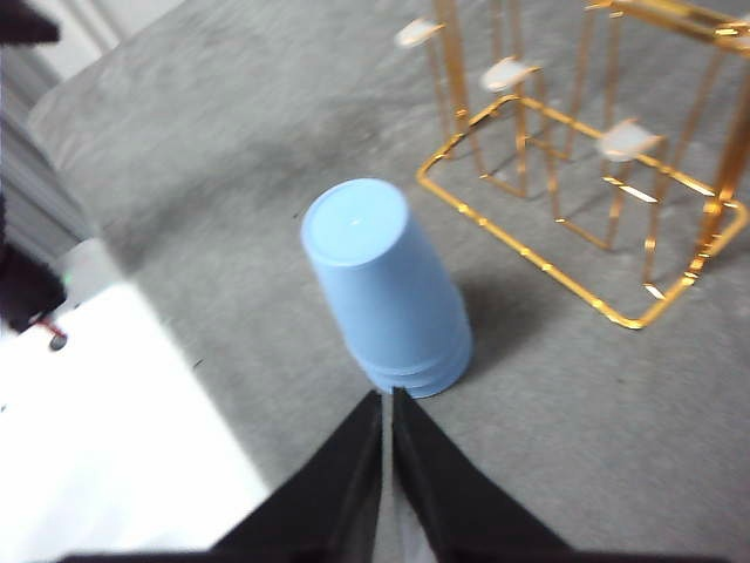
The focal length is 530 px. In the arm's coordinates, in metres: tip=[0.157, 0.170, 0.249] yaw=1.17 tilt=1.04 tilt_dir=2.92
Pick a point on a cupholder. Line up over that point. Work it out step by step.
Cupholder: at (716, 212)
Going straight down, the gripper lands: below the image
Gap right in the image: about 0.156 m
Gap up in the image: about 0.173 m
Image right, in the arm's axes = (cos(yaw), sin(yaw)) = (cos(1.17), sin(1.17)) = (0.390, 0.921)
Image up, in the arm's axes = (-sin(yaw), cos(yaw)) = (-0.921, 0.390)
Move = gap right * image right + gap up * image up = 0.156 * (0.390, 0.921) + 0.173 * (-0.921, 0.390) = (-0.098, 0.211) m
Target = tip + move = (0.157, 0.170) + (-0.098, 0.211) = (0.059, 0.381) m
Length of the move = sqrt((-0.098)^2 + 0.211^2) = 0.233 m
Lined up before the move (within 0.02 m)? 0.233 >= 0.02, so no
